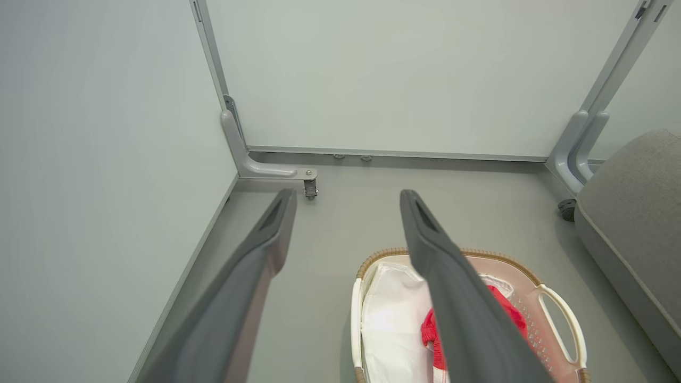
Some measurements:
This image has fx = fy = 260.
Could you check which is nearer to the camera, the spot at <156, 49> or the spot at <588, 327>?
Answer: The spot at <156, 49>
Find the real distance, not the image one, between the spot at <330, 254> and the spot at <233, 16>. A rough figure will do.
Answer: 57 centimetres
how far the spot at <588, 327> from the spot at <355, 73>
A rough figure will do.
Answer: 73 centimetres
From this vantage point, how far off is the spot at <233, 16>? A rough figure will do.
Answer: 56 centimetres
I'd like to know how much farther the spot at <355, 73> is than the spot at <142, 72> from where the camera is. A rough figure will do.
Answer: 29 centimetres
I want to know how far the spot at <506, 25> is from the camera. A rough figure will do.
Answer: 56 centimetres
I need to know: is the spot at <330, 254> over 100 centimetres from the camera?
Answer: No
